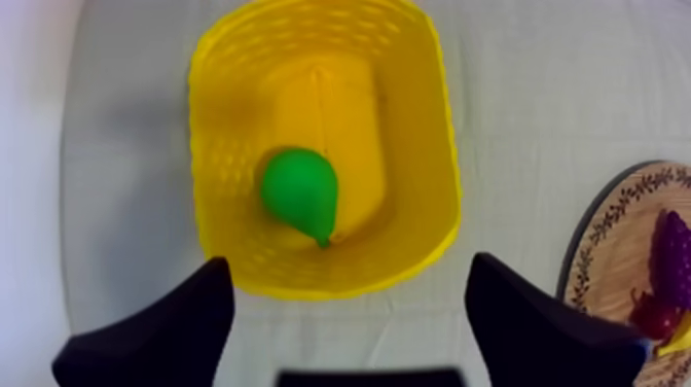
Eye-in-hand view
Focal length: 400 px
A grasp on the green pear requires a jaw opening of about 3.1 inches.
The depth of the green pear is 14.1 inches.
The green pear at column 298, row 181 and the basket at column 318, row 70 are 4.4 inches apart.
